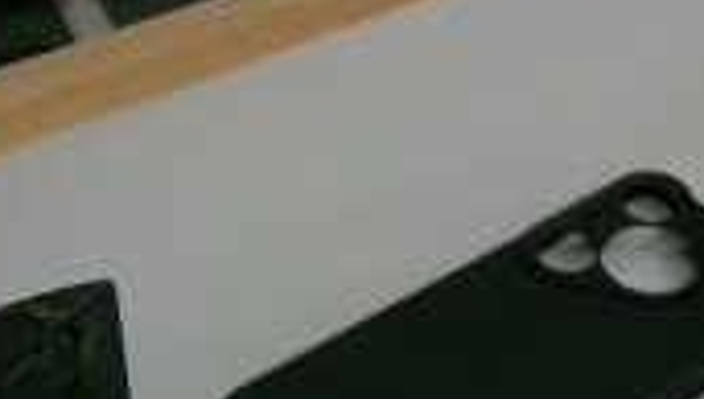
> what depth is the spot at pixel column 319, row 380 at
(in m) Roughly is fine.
Around 0.24m.
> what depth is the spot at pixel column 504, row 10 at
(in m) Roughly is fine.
Around 0.39m.
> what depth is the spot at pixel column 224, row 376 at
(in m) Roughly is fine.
Around 0.26m.
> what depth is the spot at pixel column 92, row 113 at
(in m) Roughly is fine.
Around 0.40m.
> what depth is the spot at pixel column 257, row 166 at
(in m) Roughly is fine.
Around 0.33m.
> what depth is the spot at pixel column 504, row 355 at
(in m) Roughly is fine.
Around 0.24m.
